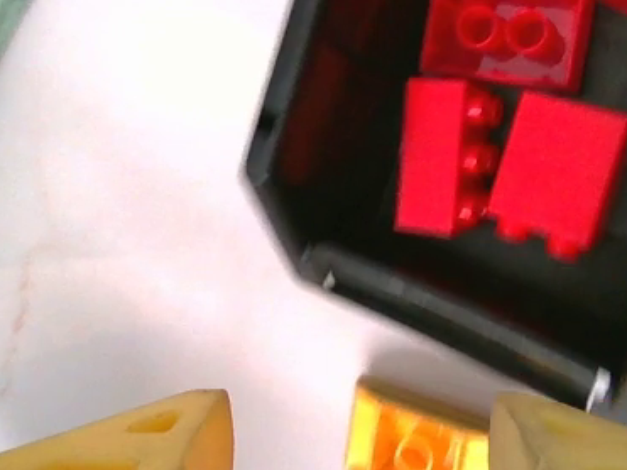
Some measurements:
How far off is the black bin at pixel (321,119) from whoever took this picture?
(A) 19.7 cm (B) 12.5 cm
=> A
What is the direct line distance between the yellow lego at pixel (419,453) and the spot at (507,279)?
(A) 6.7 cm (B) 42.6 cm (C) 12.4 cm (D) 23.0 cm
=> A
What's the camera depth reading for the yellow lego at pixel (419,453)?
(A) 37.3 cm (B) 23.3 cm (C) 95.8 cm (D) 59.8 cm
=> B
